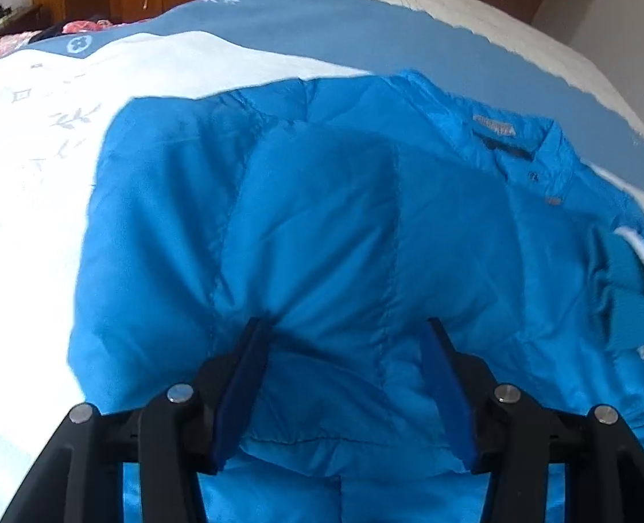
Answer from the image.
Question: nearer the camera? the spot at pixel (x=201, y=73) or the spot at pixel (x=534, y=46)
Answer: the spot at pixel (x=201, y=73)

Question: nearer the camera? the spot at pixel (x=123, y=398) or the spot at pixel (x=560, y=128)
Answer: the spot at pixel (x=123, y=398)

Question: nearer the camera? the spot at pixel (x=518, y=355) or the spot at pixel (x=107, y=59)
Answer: the spot at pixel (x=518, y=355)

